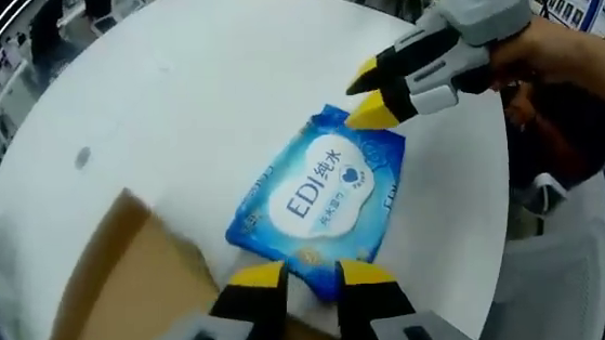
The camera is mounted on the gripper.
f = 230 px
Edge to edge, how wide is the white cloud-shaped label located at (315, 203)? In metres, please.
0.063 m

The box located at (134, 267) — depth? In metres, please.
0.155 m

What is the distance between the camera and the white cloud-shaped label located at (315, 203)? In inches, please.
7.5 in

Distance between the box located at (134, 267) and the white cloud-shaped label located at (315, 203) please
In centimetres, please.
19.4 cm

